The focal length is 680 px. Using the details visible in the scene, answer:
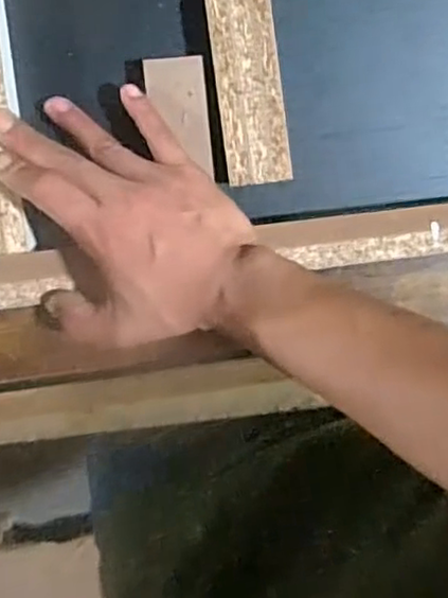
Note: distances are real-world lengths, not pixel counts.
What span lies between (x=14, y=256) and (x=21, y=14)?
14.1cm

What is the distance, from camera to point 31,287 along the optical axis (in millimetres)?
409

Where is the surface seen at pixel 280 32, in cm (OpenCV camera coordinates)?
(3.5, -16.7, 40.0)

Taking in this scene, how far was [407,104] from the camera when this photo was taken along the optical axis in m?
0.402

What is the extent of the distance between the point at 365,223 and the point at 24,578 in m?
1.191

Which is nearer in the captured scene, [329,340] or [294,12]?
[329,340]

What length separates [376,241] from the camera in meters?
0.406

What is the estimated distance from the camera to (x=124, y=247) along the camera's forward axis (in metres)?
0.364

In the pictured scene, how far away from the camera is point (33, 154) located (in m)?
0.373

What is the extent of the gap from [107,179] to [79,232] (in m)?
0.032

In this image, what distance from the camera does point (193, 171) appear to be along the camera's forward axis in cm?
38.3

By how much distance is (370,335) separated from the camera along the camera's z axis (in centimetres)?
32.1

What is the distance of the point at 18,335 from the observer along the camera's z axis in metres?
0.424

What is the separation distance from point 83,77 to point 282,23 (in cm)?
12.6

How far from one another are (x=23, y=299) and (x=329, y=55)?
23.5cm

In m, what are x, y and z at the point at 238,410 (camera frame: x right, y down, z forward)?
(0.012, 0.071, 0.475)

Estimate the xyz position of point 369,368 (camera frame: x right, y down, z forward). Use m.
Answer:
(0.068, 0.031, 0.320)

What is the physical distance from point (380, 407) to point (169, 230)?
14.1 centimetres

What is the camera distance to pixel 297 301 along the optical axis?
0.346 metres
